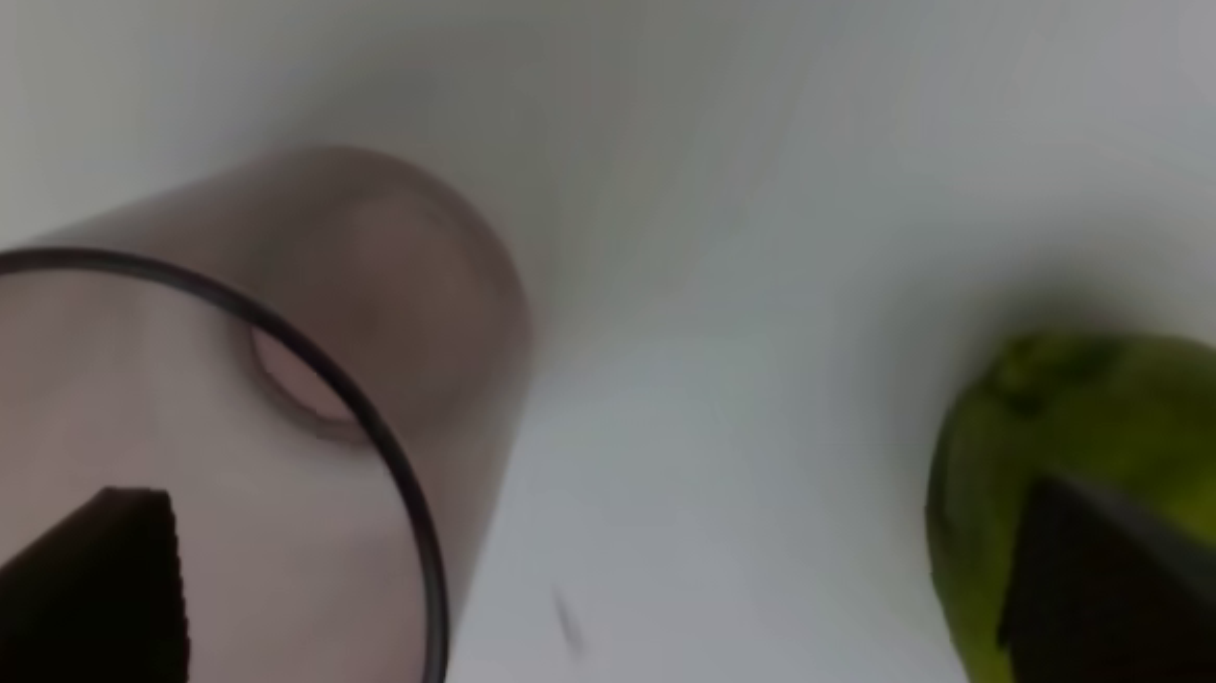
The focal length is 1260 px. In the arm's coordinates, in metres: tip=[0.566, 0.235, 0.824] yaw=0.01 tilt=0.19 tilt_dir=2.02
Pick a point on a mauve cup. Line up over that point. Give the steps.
Mauve cup: pixel (159, 363)
Spot straight below the gripper: (623, 269)
Error right in the image ~ -0.082 m
Error up in the image ~ -0.018 m
Image right, in the arm's axes = (cos(yaw), sin(yaw)) = (cos(0.01), sin(0.01)) = (1.000, 0.010)
Image up, in the arm's axes = (-sin(yaw), cos(yaw)) = (-0.010, 1.000)
Move = error right * image right + error up * image up = -0.082 * (1.000, 0.010) + (-0.018) * (-0.010, 1.000) = (-0.082, -0.019) m
Target = tip + move = (0.566, 0.235) + (-0.082, -0.019) = (0.484, 0.216) m
Distance to move = sqrt((-0.082)**2 + (-0.019)**2) = 0.084 m
Lined up to begin with (within 0.02 m)? 0.084 >= 0.02, so no
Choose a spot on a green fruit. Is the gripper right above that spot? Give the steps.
Green fruit: pixel (1117, 413)
Spot straight below the gripper: (623, 269)
Error right in the image ~ 0.066 m
Error up in the image ~ -0.006 m
Image right, in the arm's axes = (cos(yaw), sin(yaw)) = (cos(0.01), sin(0.01)) = (1.000, 0.010)
Image up, in the arm's axes = (-sin(yaw), cos(yaw)) = (-0.010, 1.000)
Move = error right * image right + error up * image up = 0.066 * (1.000, 0.010) + (-0.006) * (-0.010, 1.000) = (0.066, -0.005) m
Target = tip + move = (0.566, 0.235) + (0.066, -0.005) = (0.632, 0.230) m
Distance to move = sqrt(0.066**2 + (-0.005)**2) = 0.066 m
Lined up (within 0.02 m)? 0.066 >= 0.02, so no
